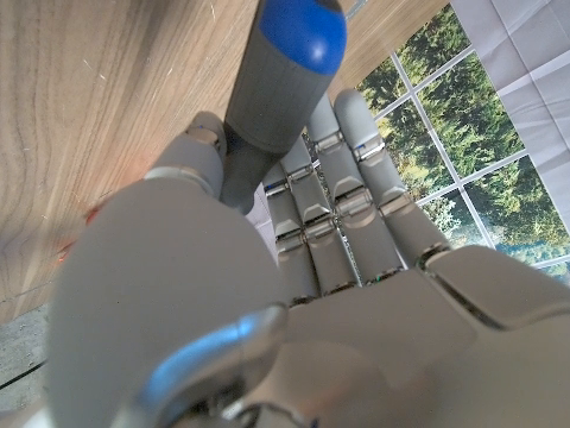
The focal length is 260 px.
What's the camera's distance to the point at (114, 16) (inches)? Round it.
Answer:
7 in
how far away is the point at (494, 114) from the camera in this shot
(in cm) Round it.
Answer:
46 cm
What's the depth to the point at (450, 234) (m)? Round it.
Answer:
0.55 m
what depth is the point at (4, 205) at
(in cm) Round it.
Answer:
29 cm
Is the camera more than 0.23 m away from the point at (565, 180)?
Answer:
Yes
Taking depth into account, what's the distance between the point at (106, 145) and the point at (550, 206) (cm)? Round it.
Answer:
68 cm
